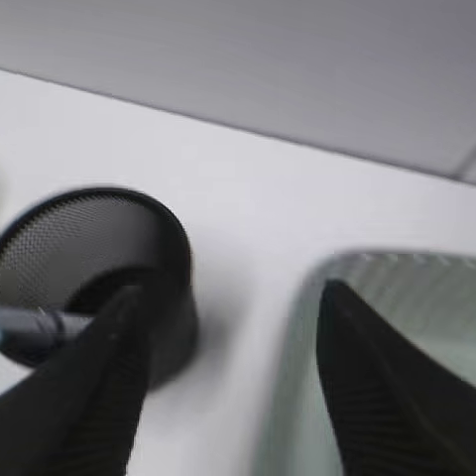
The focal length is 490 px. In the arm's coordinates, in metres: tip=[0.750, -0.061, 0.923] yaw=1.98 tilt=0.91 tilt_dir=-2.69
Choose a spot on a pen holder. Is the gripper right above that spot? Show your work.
Pen holder: pixel (85, 269)
Where the gripper would land: (246, 404)
Offset right in the picture ~ -0.083 m
Offset up in the picture ~ 0.064 m
Picture right, in the arm's axes = (cos(yaw), sin(yaw)) = (cos(1.98), sin(1.98)) = (-0.398, 0.917)
Picture up, in the arm's axes = (-sin(yaw), cos(yaw)) = (-0.917, -0.398)
Move = offset right * picture right + offset up * picture up = -0.083 * (-0.398, 0.917) + 0.064 * (-0.917, -0.398) = (-0.026, -0.102) m
Target = tip + move = (0.750, -0.061) + (-0.026, -0.102) = (0.724, -0.163) m
Distance to move = sqrt((-0.026)**2 + (-0.102)**2) = 0.105 m
Lined up (within 0.02 m)? 0.105 >= 0.02, so no
